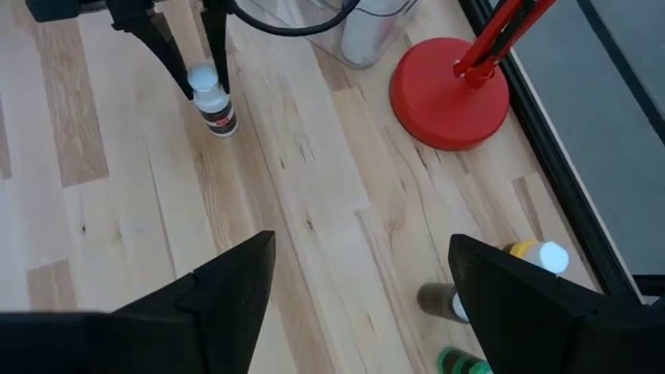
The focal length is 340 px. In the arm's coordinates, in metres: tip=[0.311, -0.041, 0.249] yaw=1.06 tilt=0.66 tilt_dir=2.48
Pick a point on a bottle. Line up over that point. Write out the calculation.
Bottle: at (211, 98)
Where the gripper would land: (315, 277)
Offset right in the image ≈ -0.104 m
Offset up in the image ≈ 0.154 m
Image right, in the arm's axes = (cos(yaw), sin(yaw)) = (cos(1.06), sin(1.06)) = (0.489, 0.872)
Image up, in the arm's axes = (-sin(yaw), cos(yaw)) = (-0.872, 0.489)
Move = offset right · image right + offset up · image up = -0.104 · (0.489, 0.872) + 0.154 · (-0.872, 0.489) = (-0.185, -0.015) m
Target = tip + move = (0.311, -0.041) + (-0.185, -0.015) = (0.126, -0.056) m
Length of the move = √((-0.185)² + (-0.015)²) = 0.186 m
Lined up already (within 0.02 m)? 0.186 ≥ 0.02, so no
